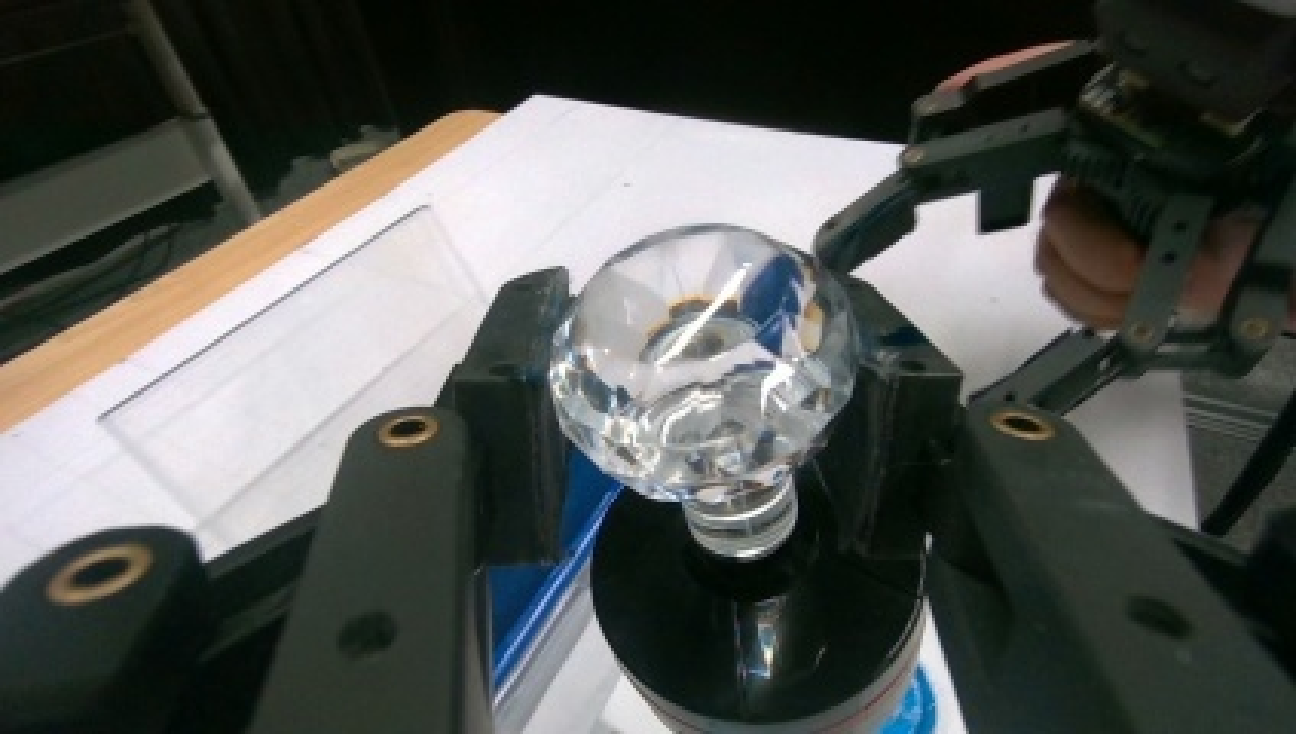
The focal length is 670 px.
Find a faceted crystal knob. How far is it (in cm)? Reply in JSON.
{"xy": [704, 337], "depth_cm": 8.3}
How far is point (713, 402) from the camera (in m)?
0.080
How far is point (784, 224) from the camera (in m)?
0.421
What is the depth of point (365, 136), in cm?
225.1
